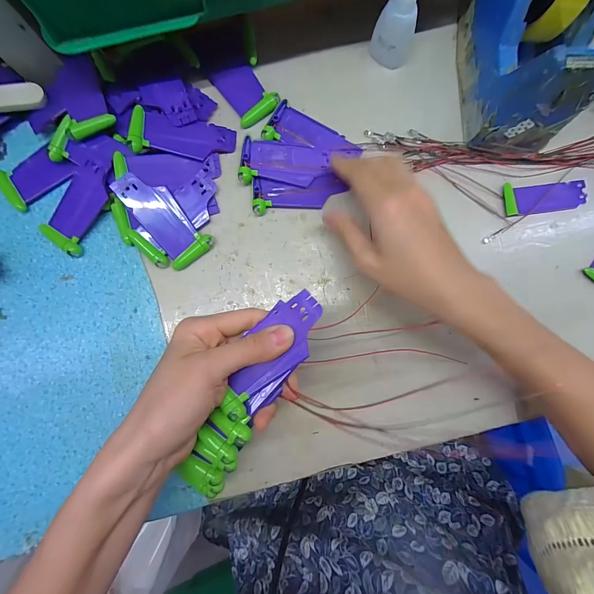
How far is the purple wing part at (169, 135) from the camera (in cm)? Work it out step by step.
Endpoints: (117, 122), (235, 148)
Real size ≈ 11.0 cm
Apparent size = √((235 - 117)² + (148 - 122)²) = 121 px
Focal length ≈ 310 px
Depth = focal length × real size / apparent size = 310 × 11.0 / 121 = 28.2 cm
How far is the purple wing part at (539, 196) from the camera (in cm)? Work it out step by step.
Endpoints: (503, 200), (586, 196)
Real size ≈ 7.8 cm
Apparent size = √((586 - 503)² + (200 - 196)²) = 83 px
Depth = focal length × real size / apparent size = 310 × 7.8 / 83 = 29.1 cm
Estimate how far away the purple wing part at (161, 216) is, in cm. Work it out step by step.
Endpoints: (127, 172), (196, 260)
Real size ≈ 9.9 cm
Apparent size = √((196 - 127)² + (260 - 172)²) = 112 px
Depth = focal length × real size / apparent size = 310 × 9.9 / 112 = 27.4 cm
